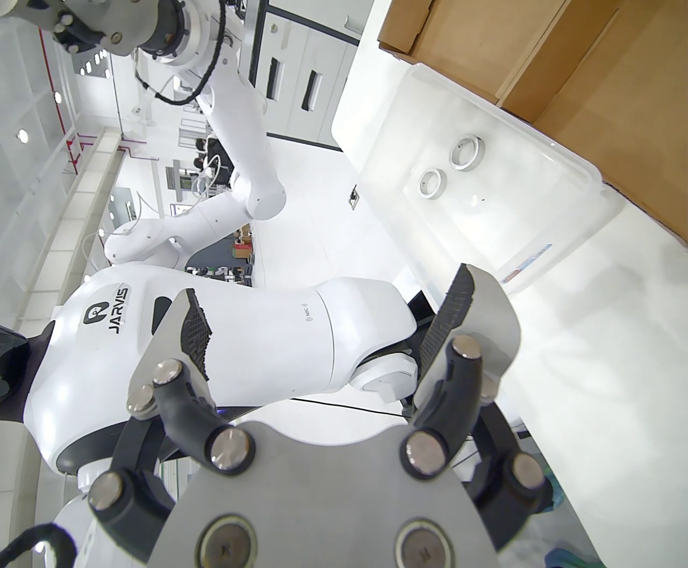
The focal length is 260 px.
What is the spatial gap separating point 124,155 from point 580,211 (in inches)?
263.92

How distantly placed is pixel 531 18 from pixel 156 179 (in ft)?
20.84

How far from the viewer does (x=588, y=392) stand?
0.25 meters

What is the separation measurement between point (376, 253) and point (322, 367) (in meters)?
1.27

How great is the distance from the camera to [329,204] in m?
2.29

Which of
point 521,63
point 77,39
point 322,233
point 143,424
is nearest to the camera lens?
point 143,424

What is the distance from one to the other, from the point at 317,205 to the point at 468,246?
7.395ft

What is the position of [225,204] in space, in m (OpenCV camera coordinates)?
(-0.216, -0.145, 0.531)

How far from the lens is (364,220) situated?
68.84 inches

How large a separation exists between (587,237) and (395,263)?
4.017ft

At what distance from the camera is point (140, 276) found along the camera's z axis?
0.38 m

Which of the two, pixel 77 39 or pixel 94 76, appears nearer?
pixel 77 39

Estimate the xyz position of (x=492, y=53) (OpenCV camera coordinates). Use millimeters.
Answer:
(225, -305, 325)

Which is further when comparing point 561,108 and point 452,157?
point 452,157

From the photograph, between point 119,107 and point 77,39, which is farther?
point 119,107

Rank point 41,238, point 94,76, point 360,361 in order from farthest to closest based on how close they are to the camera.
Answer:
point 94,76, point 41,238, point 360,361

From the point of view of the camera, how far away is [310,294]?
523 mm

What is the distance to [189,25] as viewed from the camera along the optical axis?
24.8 centimetres

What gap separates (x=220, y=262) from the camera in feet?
13.72

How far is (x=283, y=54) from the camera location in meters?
0.76

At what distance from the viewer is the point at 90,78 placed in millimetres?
4107

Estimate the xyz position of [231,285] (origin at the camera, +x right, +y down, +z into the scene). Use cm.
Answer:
(-18.4, 2.1, 48.3)

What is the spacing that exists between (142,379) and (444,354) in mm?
96
